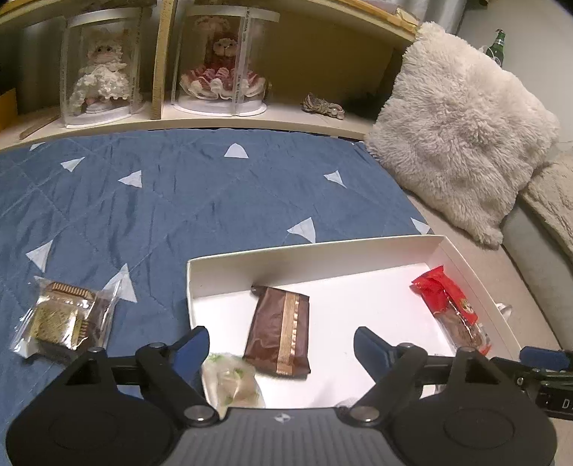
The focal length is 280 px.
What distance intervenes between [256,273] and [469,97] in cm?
47.3

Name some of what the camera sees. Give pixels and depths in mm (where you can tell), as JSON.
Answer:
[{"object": "white tray", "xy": [320, 251], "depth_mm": 264}, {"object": "blue quilt", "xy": [191, 194], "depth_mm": 325}, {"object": "clear-wrapped snack", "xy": [62, 322]}, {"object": "fluffy pillow", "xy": [459, 127], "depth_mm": 403}]

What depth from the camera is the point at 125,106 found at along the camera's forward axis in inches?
16.59

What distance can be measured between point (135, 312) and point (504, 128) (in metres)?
0.613

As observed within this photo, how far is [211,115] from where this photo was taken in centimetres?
47.0

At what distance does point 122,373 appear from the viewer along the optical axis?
77mm

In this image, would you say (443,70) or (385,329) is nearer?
(385,329)

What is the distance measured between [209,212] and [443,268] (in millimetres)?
306

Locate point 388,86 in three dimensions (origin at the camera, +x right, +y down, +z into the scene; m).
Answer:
(0.319, -0.474, 0.764)

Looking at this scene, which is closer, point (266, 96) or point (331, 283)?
point (331, 283)

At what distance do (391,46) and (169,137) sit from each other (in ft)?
2.343

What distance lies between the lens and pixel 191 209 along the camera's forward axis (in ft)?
1.008

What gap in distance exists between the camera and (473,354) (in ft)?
0.264

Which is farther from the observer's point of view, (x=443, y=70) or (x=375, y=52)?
(x=375, y=52)

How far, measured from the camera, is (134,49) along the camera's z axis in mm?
366

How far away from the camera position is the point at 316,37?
24.51 inches

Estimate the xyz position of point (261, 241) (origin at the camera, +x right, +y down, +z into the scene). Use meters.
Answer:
(-0.027, 0.009, 0.304)

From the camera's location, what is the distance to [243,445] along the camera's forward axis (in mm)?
46
